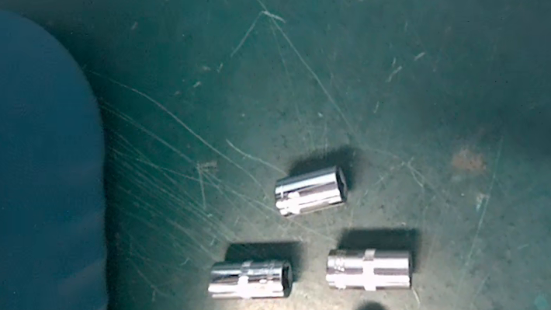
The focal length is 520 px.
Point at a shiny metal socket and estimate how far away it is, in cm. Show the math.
Pixel: (306, 192)
Edges: (274, 200), (345, 183)
Span in the image = sqrt((345 - 274)**2 + (200 - 183)**2) = 73 px
Actual span ~ 2.3 cm
Distance = focal length * actual span / span in the image = 520 * 2.3 / 73 = 16.4 cm
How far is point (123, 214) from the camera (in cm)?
18.5
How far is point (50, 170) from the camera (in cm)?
14.4
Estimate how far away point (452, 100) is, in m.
0.159
